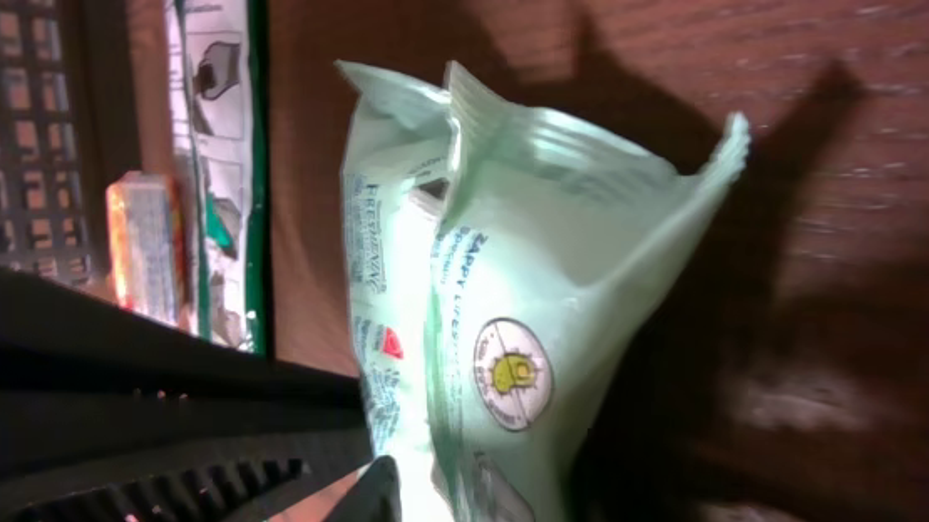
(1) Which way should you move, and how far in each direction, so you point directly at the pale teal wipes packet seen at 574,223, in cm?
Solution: 1.3 cm to the right, 5.0 cm up
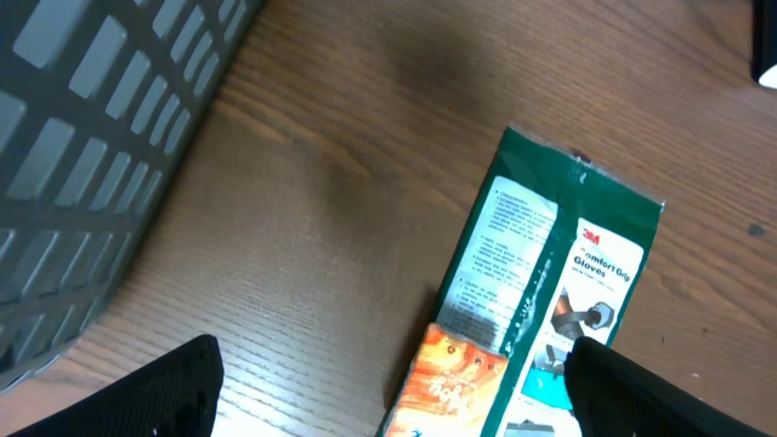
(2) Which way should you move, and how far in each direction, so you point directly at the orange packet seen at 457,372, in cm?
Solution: 4.0 cm to the right, 11.2 cm down
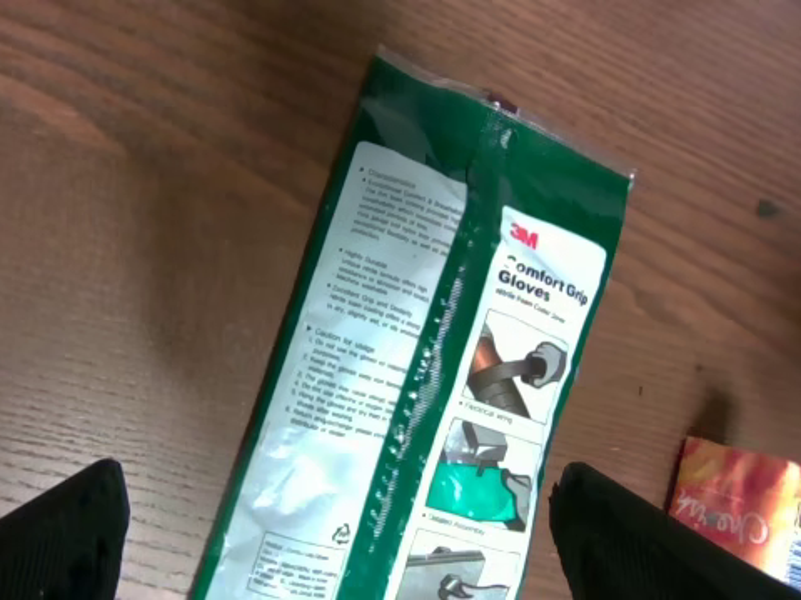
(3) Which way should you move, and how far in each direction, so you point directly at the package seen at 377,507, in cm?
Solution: 1.7 cm to the right, 9.7 cm down
